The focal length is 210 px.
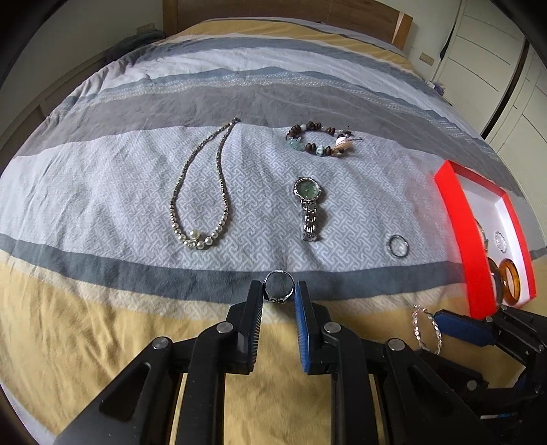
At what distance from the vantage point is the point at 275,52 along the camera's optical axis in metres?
0.477

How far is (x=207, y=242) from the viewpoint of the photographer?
14.7 centimetres

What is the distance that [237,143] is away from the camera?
20.7cm

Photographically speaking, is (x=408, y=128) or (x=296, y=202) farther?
(x=408, y=128)

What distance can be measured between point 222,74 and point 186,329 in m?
0.452

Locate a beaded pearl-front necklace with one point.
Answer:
(201, 192)

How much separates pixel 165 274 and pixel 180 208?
56 mm

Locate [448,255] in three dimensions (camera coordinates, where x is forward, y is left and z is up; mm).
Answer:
(165, -176, -24)

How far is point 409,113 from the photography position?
347mm

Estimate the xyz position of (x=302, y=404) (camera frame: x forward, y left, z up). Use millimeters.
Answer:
(98, -15, -106)

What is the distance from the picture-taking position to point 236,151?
200mm

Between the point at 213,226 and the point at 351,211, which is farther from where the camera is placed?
the point at 351,211

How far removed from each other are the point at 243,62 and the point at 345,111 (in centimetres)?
31.8

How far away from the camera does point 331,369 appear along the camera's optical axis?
0.065 metres

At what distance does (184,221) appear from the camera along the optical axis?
0.507ft

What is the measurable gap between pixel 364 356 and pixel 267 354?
0.242ft

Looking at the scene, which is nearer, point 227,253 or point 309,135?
point 227,253

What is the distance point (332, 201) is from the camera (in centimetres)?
18.1
